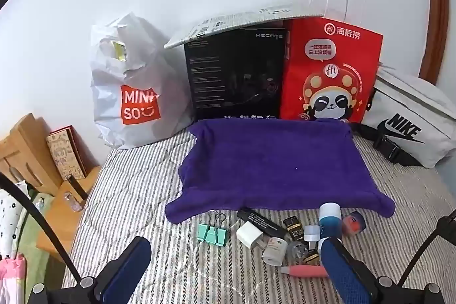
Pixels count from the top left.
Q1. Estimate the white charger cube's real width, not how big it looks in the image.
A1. 3.0 centimetres

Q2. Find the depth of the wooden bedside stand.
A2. 49.9 centimetres

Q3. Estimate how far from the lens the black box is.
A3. 38.4 centimetres

